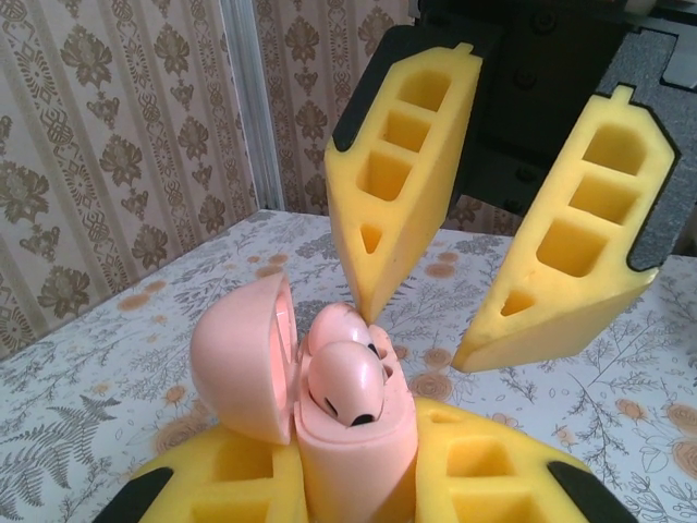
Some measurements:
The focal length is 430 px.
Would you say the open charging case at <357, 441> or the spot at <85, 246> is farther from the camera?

The spot at <85, 246>

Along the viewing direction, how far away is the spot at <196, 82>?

27.7 inches

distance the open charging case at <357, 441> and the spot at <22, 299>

23.8 inches

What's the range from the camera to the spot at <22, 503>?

12.3 inches

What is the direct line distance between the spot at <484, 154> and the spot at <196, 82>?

27.3 inches

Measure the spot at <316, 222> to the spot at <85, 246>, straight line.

14.0 inches

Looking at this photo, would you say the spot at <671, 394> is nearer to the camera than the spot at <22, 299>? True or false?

True

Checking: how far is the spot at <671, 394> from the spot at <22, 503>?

20.5 inches

